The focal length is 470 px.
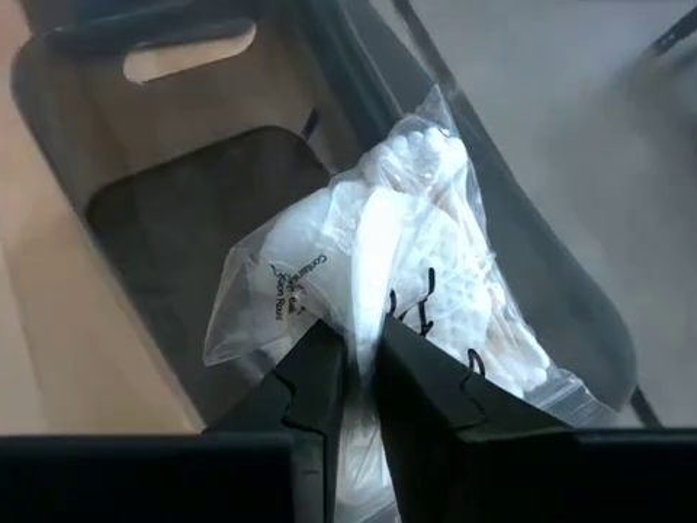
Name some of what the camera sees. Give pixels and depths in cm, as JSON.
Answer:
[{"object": "white packet", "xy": [359, 305], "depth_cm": 9.3}]

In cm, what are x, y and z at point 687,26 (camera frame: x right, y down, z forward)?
(163.5, -113.3, 235.5)

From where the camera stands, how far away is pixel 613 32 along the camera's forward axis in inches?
90.17

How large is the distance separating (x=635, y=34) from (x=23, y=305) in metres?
2.89

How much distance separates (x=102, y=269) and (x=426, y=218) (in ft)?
0.47

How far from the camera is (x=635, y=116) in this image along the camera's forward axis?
206.3 centimetres

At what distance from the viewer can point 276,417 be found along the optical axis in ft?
0.20

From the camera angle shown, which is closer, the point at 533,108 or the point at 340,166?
the point at 340,166

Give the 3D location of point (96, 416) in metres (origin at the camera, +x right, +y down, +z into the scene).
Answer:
(-0.095, 0.058, 0.172)

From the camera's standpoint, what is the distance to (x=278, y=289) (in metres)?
0.11

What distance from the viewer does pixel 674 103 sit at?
222.9 centimetres

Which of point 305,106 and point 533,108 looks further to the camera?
point 533,108

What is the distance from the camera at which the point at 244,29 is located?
0.19 metres

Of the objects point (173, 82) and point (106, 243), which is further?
point (173, 82)

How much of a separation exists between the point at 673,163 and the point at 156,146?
2.33m

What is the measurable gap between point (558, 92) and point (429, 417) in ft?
7.03

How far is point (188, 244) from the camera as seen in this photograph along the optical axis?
210 millimetres

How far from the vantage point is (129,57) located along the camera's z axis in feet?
0.52
